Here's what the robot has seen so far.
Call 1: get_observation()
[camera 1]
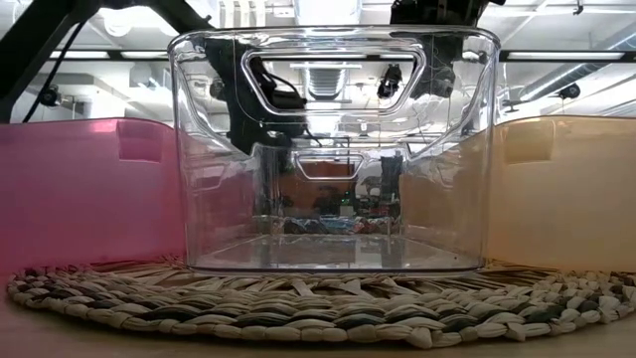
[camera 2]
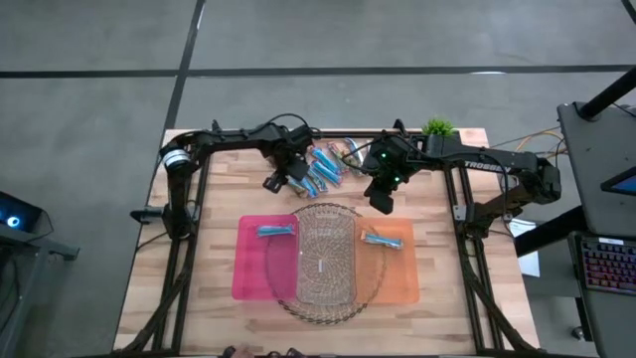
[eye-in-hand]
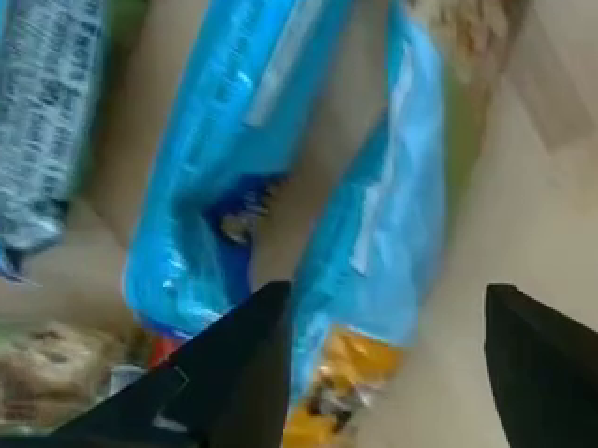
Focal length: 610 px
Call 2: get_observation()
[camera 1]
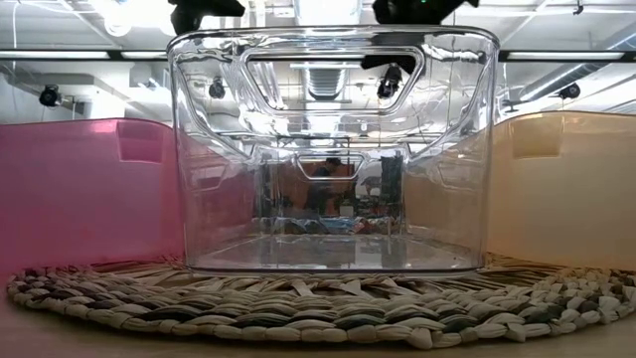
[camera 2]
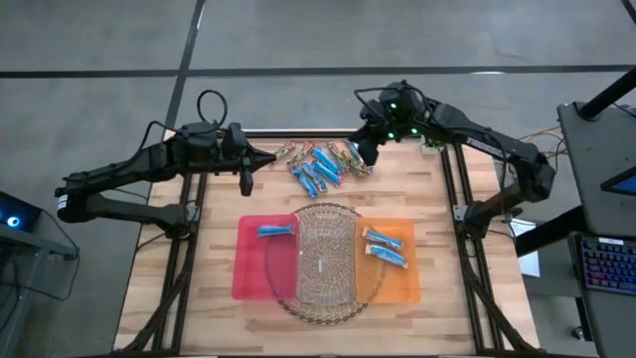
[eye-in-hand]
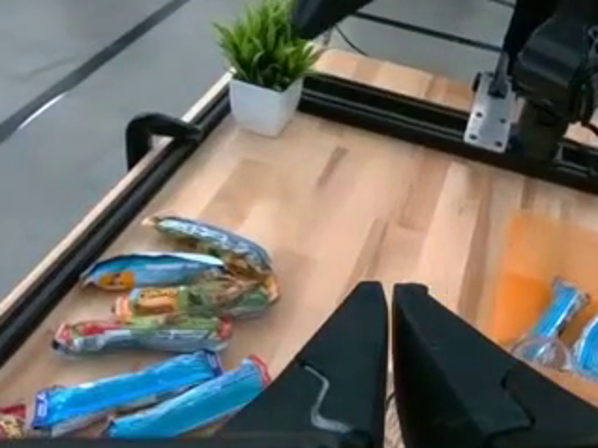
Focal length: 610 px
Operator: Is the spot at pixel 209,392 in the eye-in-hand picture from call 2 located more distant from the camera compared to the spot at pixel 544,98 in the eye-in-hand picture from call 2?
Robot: No.
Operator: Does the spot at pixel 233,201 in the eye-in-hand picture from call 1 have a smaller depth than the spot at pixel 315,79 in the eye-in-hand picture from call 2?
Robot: Yes.
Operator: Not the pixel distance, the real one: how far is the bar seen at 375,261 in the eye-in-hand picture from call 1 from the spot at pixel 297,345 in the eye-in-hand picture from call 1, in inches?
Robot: 0.9
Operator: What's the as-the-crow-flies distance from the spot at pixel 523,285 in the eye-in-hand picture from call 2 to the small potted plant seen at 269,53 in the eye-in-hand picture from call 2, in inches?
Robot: 13.7
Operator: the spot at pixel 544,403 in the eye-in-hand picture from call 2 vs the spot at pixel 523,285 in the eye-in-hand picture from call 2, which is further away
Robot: spot at pixel 523,285 in the eye-in-hand picture from call 2
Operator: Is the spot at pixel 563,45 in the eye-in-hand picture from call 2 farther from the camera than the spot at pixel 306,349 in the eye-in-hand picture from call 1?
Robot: Yes.
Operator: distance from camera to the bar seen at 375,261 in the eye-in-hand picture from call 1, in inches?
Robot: 4.4
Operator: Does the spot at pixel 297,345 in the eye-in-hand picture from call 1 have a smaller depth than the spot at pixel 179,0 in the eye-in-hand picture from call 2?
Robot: Yes.
